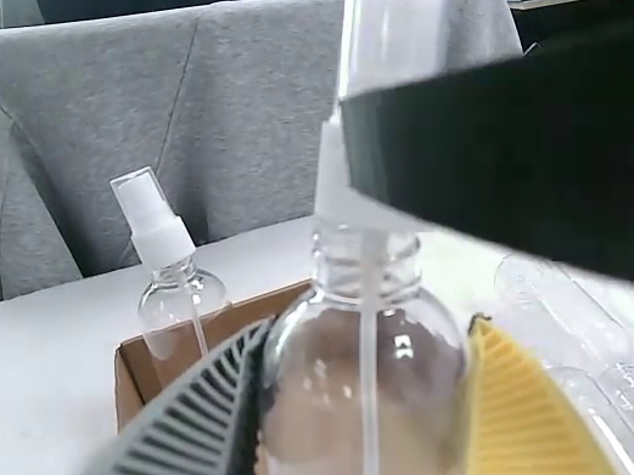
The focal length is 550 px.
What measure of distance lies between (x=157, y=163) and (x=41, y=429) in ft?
0.837

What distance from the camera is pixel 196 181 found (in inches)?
21.73

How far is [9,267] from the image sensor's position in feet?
1.690

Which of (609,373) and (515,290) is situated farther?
(515,290)

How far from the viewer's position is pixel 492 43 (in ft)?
1.725

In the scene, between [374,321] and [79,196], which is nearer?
[374,321]

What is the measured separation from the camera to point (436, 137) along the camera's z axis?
6.1cm

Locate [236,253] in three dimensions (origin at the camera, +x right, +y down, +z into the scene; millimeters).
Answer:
(-78, 15, 538)

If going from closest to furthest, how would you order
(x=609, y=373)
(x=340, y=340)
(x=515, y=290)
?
(x=340, y=340) → (x=609, y=373) → (x=515, y=290)

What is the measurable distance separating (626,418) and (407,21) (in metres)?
0.269

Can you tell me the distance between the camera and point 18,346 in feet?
1.509

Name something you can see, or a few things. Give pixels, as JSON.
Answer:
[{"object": "clear bottle", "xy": [362, 392]}]

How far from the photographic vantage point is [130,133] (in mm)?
510

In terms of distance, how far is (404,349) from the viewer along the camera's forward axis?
3.93 inches

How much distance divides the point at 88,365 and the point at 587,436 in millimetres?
403

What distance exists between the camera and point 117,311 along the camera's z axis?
0.475 m

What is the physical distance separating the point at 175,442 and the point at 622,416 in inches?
10.44

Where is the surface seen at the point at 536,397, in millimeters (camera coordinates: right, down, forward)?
(37, 27, 93)
